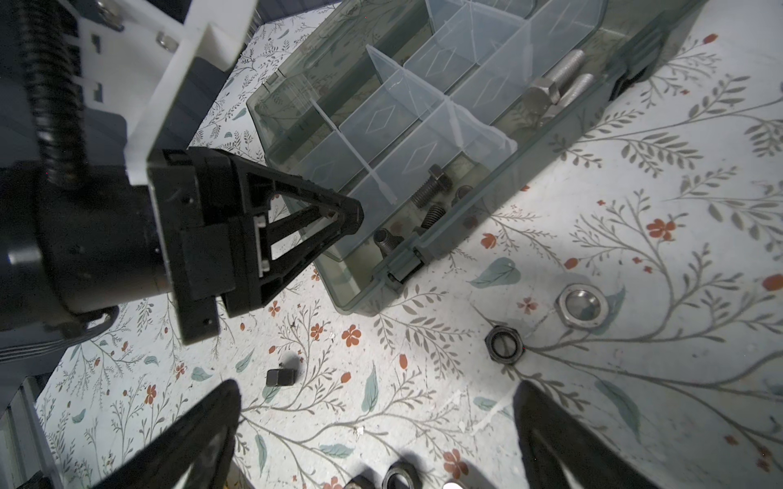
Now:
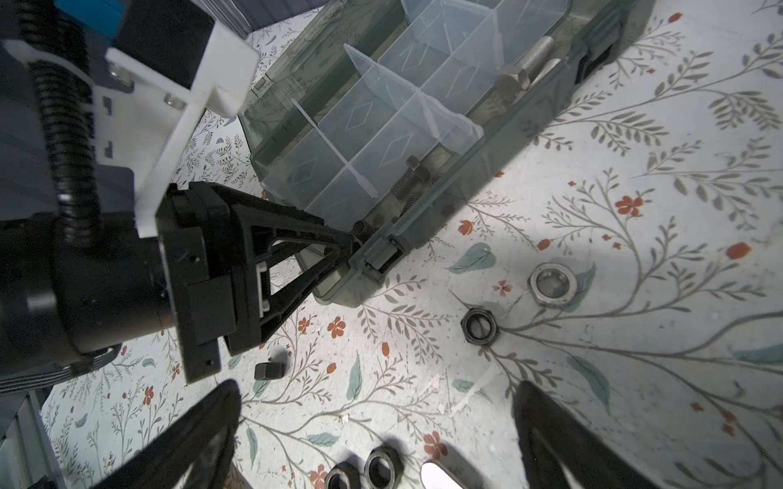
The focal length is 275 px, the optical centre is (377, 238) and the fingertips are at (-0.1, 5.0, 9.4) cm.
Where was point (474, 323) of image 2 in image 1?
[498, 340]
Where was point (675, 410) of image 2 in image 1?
[708, 442]
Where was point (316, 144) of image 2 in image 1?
[335, 147]
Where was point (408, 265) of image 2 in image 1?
[427, 276]
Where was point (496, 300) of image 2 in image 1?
[520, 318]
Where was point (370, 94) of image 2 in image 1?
[389, 97]
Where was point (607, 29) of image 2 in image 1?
[647, 49]
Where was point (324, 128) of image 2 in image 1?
[344, 132]
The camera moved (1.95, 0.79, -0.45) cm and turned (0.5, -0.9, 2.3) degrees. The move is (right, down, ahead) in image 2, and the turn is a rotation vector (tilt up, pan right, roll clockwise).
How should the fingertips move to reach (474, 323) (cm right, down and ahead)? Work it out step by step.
In image 1: (498, 340)
Lens distortion: small
Corrected for the turn = (498, 340) rotated by (-0.5, 0.9, -2.3) degrees = (508, 338)
Parallax in x = 508 − 474 = 34 px
Pixels from centre = 508 − 377 = 131 px
Depth = (focal length × move right − pixels from centre × move ahead) / parallax = (275 × 1.95 − 131 × (-0.45)) / 34 = (536.25 − (-58.95)) / 34 = 595.2 / 34 = 17.5 cm
Right of the camera ≈ 6.2 cm
Down from the camera ≈ 5.1 cm
From the fingertips = (right, down, depth) − fingertips = (6.2, 5.1, 17.5) − (-0.1, 5.0, 9.4) = (6.3, 0.1, 8.1) cm
Is that point where the fingertips would close? no
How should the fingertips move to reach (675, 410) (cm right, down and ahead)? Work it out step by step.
In image 1: (708, 442)
Lens distortion: small
Corrected for the turn = (708, 442) rotated by (-0.5, 0.9, -2.3) degrees = (729, 436)
Parallax in x = 729 − 675 = 54 px
Pixels from centre = 729 − 377 = 352 px
Depth = (focal length × move right − pixels from centre × move ahead) / parallax = (275 × 1.95 − 352 × (-0.45)) / 54 = (536.25 − (-158.4)) / 54 = 694.65 / 54 = 12.9 cm
Right of the camera ≈ 14.0 cm
Down from the camera ≈ 7.6 cm
From the fingertips = (right, down, depth) − fingertips = (14.0, 7.6, 12.9) − (-0.1, 5.0, 9.4) = (14.1, 2.6, 3.5) cm
Is that point where the fingertips would close? no
